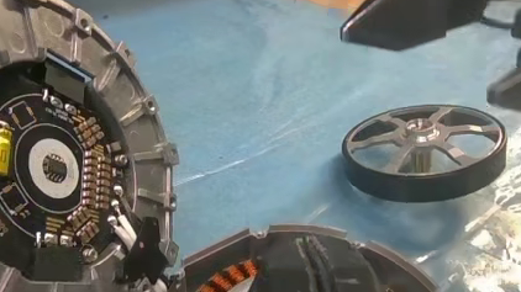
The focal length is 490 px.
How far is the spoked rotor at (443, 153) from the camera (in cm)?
23.7
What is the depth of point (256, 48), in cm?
43.4
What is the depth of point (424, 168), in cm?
24.2
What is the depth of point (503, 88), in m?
0.13
